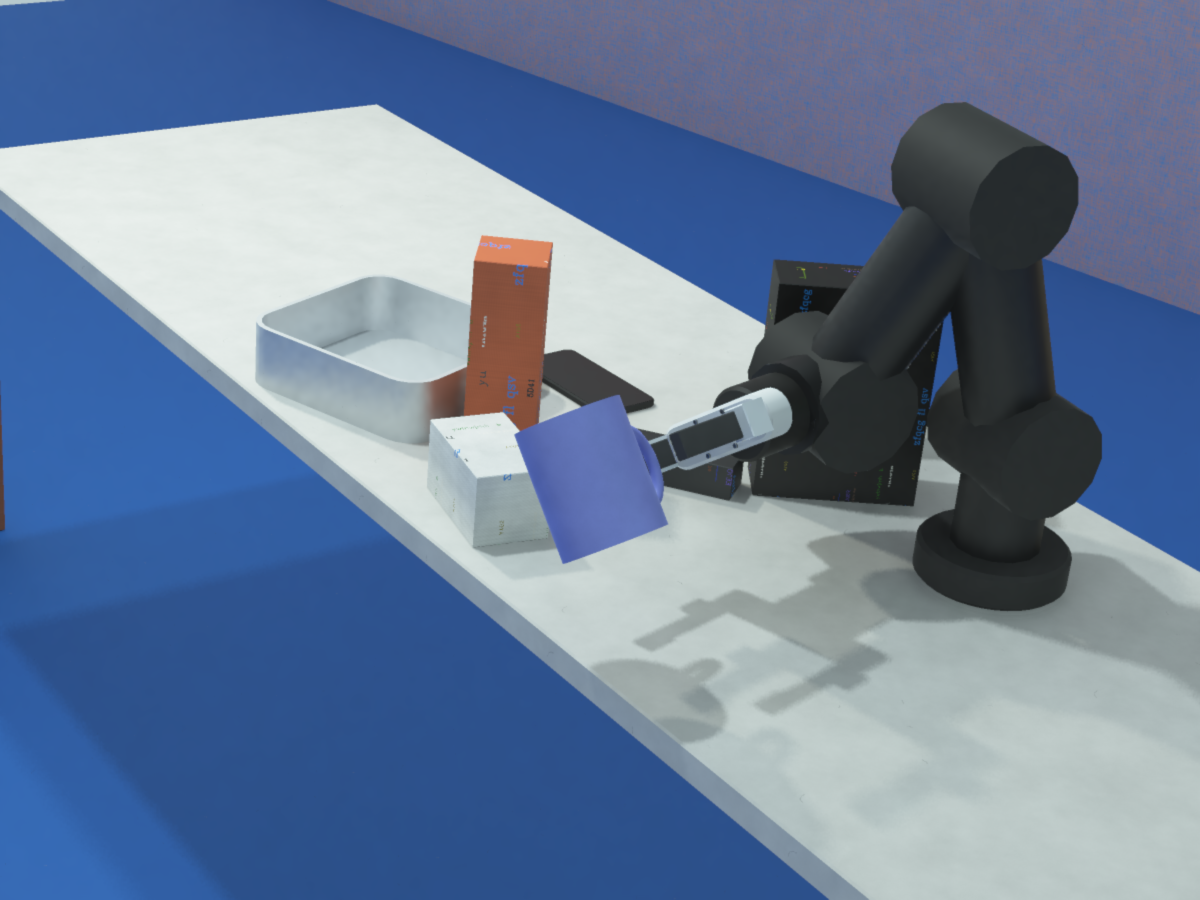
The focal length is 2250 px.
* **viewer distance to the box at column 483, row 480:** 2.01 metres
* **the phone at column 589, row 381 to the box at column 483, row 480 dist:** 0.39 metres
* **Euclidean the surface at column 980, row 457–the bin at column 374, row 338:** 0.76 metres
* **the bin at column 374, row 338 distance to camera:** 2.44 metres
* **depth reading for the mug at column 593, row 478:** 1.76 metres
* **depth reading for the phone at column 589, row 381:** 2.38 metres
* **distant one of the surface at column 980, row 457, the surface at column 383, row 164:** the surface at column 383, row 164
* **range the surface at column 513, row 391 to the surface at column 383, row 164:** 0.89 metres
